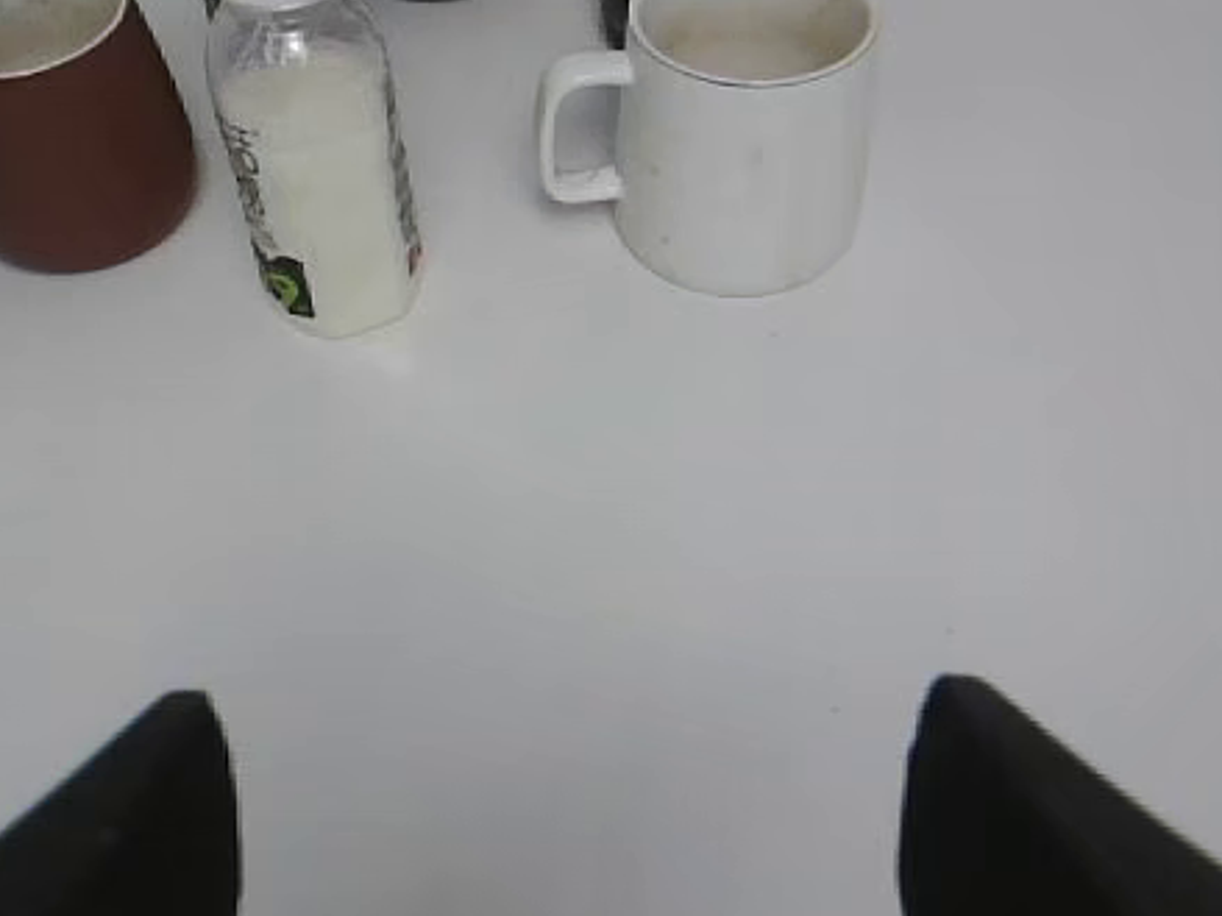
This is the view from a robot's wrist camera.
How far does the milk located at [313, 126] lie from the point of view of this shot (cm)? 39.8 centimetres.
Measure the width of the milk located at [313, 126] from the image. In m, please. 0.051 metres.
